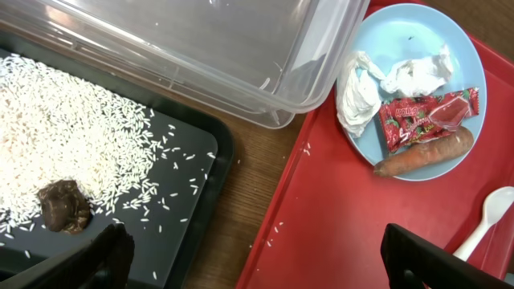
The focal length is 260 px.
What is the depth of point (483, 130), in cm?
31.3
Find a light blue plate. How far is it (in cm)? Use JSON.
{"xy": [405, 31], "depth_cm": 28.6}
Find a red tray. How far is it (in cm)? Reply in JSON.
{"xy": [334, 205], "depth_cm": 27.0}
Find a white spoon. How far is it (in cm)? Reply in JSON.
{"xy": [499, 201], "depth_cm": 30.5}
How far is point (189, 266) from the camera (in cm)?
21.9
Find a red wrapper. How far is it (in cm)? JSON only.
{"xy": [420, 120], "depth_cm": 26.0}
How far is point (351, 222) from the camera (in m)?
0.27
